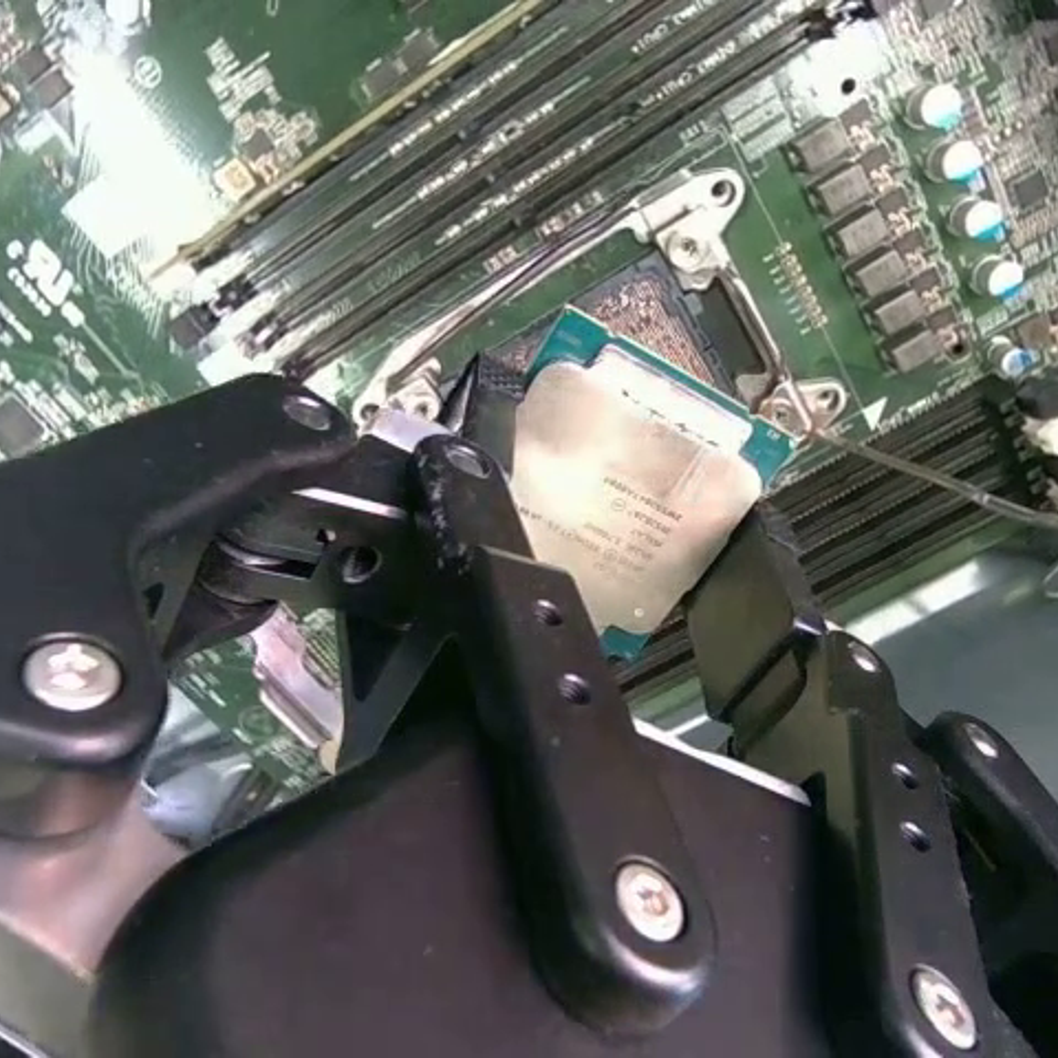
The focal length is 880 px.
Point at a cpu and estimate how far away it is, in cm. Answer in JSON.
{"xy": [631, 503], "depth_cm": 14.7}
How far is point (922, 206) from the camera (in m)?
0.19
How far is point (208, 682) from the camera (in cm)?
24.6
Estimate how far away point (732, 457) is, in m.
0.14
